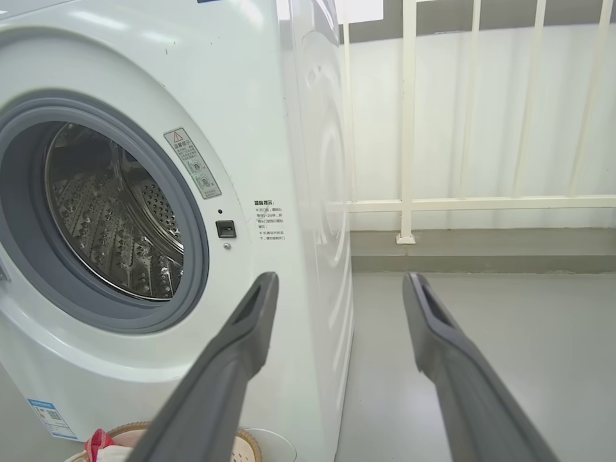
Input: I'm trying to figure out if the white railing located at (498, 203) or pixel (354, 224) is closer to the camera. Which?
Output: The white railing located at (498, 203), I think.
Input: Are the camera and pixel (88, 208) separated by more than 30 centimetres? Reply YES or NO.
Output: YES
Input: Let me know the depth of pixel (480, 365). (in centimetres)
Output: I'd say 6.6 centimetres.
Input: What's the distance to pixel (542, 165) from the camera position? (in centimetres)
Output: Roughly 104.7 centimetres from the viewpoint.
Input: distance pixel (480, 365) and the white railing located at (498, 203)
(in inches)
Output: Somewhere around 47.0 inches.
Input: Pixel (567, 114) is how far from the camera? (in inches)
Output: About 38.2 inches from the camera.
